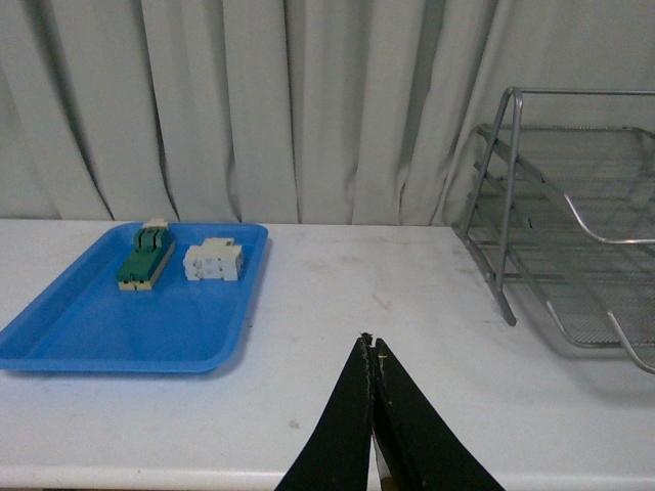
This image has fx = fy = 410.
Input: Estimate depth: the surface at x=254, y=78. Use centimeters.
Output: around 58.7cm
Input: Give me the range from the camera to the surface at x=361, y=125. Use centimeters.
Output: around 62.6cm
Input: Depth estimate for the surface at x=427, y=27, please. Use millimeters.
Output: around 561mm
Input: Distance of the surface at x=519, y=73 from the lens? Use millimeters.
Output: around 583mm
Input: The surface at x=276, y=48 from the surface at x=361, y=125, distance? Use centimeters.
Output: around 16.3cm
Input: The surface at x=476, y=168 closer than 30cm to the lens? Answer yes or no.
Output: no
